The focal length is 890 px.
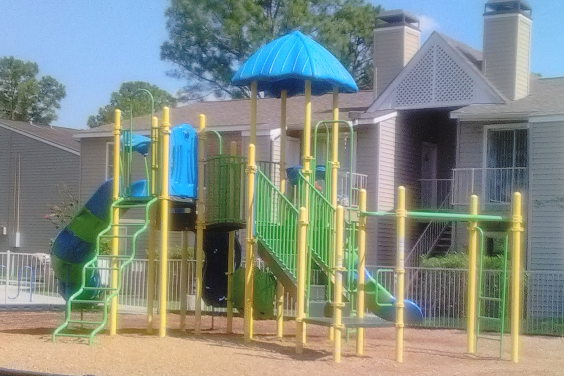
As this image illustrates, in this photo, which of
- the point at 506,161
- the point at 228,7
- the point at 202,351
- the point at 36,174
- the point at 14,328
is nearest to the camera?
the point at 202,351

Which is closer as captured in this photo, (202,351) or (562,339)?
(202,351)

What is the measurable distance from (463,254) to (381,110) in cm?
553

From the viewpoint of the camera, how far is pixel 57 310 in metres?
21.1

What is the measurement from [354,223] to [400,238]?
1445mm

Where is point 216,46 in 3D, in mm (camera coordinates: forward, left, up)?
(48719, 3568, 7718)

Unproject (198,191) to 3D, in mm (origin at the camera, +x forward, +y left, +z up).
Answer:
(14828, 1386, -53)

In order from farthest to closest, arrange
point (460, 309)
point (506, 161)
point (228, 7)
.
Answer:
point (228, 7)
point (506, 161)
point (460, 309)

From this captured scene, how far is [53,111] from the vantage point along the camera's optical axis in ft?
234

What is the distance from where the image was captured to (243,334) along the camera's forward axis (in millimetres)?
15531

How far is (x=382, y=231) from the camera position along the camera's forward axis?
2683cm

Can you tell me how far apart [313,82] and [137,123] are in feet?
59.1

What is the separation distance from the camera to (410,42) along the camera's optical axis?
28328 mm

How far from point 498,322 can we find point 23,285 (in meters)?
15.4

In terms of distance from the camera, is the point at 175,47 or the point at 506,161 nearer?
the point at 506,161

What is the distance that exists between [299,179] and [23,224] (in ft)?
87.3

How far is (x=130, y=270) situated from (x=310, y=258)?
11921 millimetres

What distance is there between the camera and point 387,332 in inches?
689

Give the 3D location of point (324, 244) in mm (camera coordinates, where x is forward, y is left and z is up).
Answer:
(13180, -632, -840)

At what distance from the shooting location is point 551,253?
938 inches

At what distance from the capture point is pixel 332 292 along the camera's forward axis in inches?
524

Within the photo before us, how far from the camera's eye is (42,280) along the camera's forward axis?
2977cm

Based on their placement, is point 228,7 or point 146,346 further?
point 228,7
